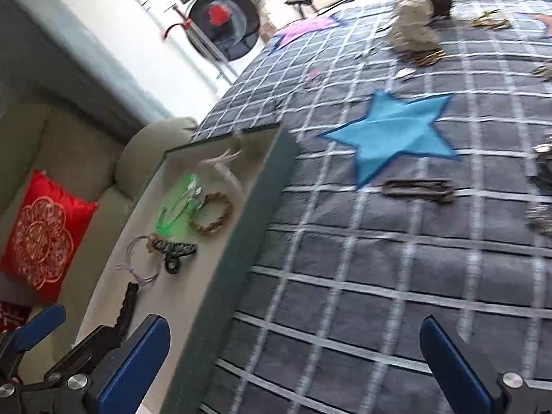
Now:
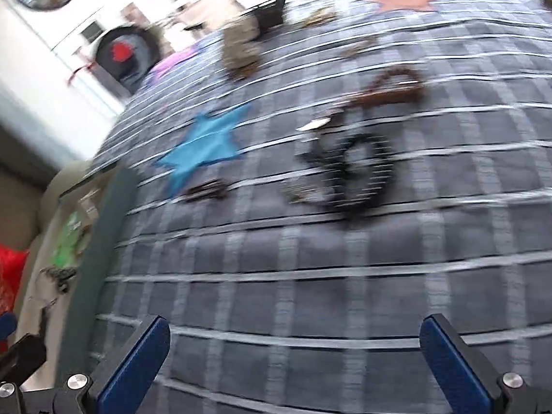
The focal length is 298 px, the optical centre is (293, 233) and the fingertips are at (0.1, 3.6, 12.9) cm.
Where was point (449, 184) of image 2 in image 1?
out of view
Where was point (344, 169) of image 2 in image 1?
out of view
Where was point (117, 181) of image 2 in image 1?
[277, 146]
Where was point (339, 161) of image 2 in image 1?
out of view
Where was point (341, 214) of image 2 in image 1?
out of view
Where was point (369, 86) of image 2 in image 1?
out of view
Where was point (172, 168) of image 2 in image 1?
[351, 148]
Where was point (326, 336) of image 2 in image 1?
out of view
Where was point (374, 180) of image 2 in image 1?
out of view
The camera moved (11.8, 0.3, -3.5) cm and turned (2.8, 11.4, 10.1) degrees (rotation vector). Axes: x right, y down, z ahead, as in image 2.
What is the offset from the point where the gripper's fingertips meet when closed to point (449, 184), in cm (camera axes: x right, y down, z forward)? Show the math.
Match in image 1: out of view, so can't triangulate
Depth ≈ 16.0 cm
Right of the camera ≈ 9.4 cm
Down from the camera ≈ -2.9 cm
Offset = (right, down, depth) − fingertips = (9.4, -2.9, 16.0) − (0.1, 3.6, 12.9) = (9.3, -6.5, 3.1) cm
Is that point where the fingertips would close? no
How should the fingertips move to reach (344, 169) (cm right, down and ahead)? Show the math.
Match in image 1: out of view, so can't triangulate
Depth ≈ 18.8 cm
Right of the camera ≈ 3.3 cm
Down from the camera ≈ -4.2 cm
Offset = (right, down, depth) − fingertips = (3.3, -4.2, 18.8) − (0.1, 3.6, 12.9) = (3.2, -7.8, 5.9) cm
Is that point where the fingertips would close? no
